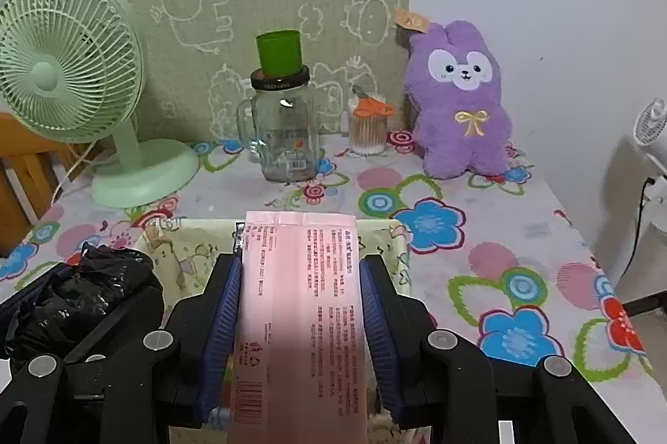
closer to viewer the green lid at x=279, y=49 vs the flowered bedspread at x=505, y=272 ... the flowered bedspread
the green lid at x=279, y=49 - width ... 48 mm
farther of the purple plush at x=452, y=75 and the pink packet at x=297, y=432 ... the purple plush
